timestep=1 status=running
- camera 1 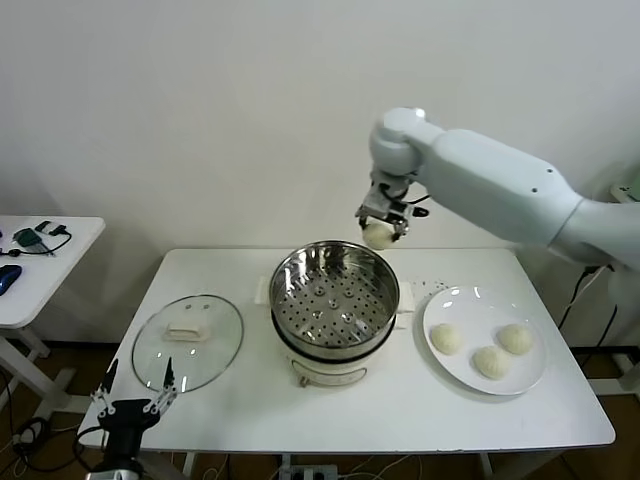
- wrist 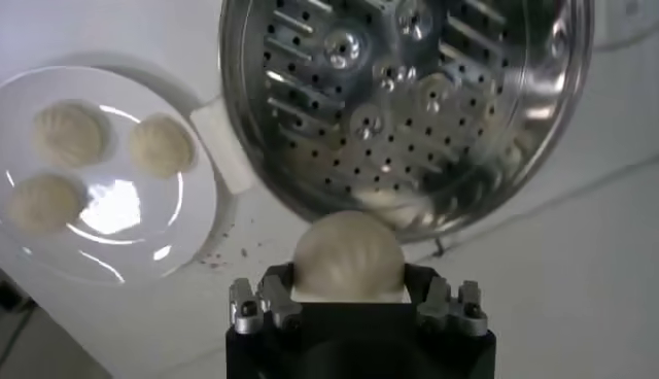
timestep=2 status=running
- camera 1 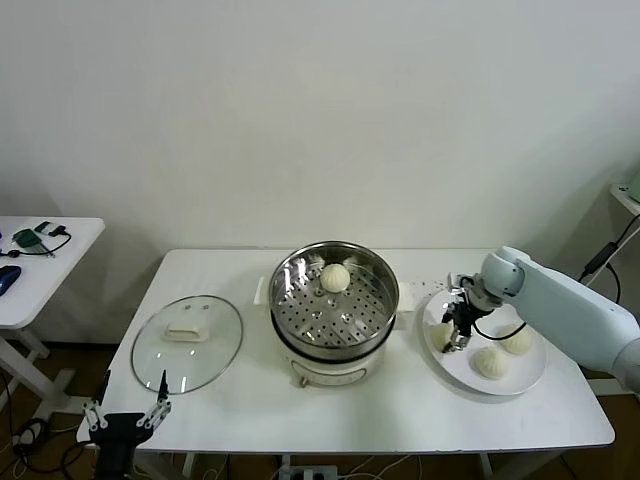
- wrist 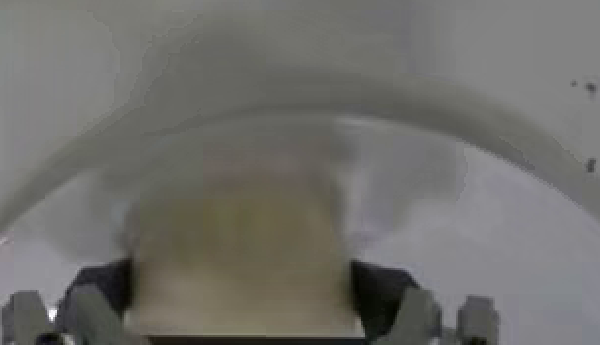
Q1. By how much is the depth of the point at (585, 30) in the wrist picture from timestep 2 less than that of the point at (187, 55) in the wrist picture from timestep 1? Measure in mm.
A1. 150 mm

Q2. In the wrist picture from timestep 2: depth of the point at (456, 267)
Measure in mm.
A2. 251 mm

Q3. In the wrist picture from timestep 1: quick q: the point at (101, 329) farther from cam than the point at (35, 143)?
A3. yes

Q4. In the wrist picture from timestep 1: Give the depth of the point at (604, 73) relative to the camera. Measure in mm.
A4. 455 mm

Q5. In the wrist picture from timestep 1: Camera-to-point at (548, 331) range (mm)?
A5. 485 mm

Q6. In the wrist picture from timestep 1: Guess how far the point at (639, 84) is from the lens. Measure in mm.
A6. 463 mm

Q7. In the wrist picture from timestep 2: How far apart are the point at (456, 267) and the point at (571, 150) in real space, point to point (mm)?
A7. 65 mm

